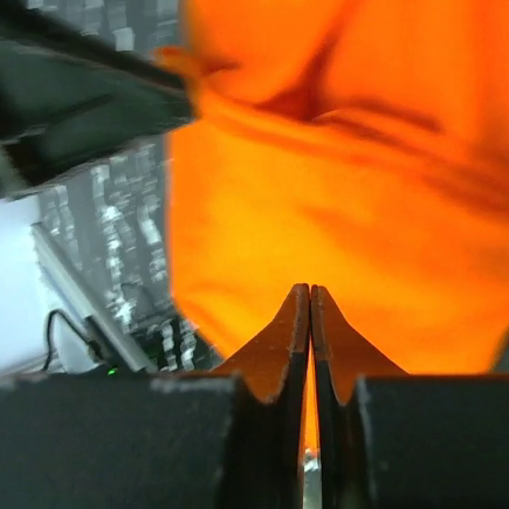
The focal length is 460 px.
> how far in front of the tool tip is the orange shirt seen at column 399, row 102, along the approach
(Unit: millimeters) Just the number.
66
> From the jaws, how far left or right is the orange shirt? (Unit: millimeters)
34 to the right
